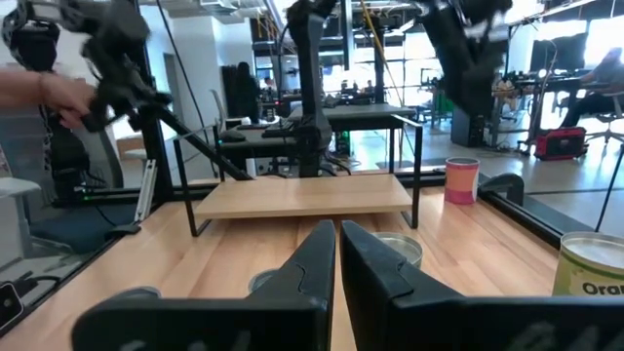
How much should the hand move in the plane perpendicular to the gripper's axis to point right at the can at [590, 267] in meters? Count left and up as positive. [-0.231, -0.111]
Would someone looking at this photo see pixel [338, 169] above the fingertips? yes
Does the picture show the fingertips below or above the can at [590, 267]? above
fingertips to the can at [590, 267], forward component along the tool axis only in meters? 0.130
